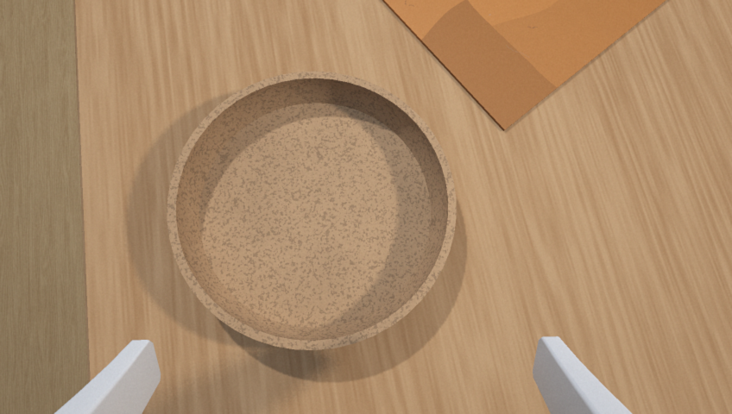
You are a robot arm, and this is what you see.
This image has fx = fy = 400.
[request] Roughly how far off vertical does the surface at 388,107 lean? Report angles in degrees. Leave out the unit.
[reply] 11
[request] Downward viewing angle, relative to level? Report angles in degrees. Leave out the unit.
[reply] 76
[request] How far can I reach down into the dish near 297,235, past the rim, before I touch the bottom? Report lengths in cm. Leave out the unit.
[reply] 1.5
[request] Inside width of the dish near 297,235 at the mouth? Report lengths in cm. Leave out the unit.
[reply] 10.7
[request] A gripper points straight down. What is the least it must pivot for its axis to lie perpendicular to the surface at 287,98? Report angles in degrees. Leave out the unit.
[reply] 70
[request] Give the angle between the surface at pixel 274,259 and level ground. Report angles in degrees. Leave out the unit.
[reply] 0
